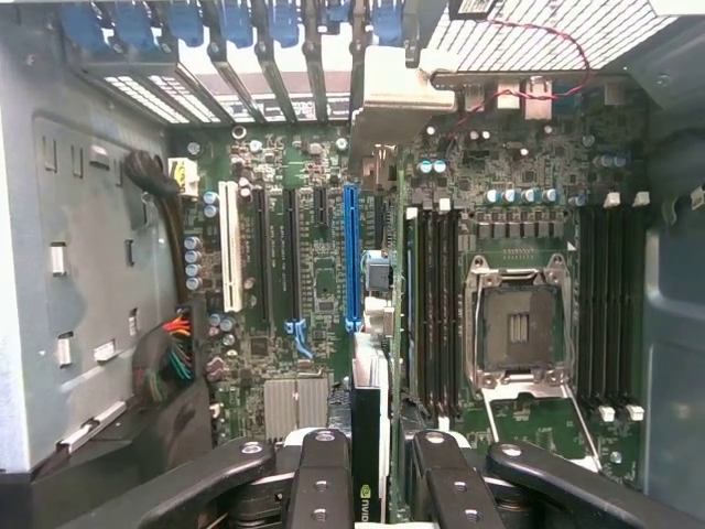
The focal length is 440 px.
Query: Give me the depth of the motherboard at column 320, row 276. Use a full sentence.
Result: The camera sees the motherboard at column 320, row 276 at a depth of 302 mm.
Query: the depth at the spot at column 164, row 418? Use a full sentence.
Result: Looking through the camera, the spot at column 164, row 418 is about 220 mm away.
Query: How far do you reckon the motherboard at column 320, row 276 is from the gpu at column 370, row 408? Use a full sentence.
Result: Going straight from the motherboard at column 320, row 276 to the gpu at column 370, row 408 covers 180 mm.
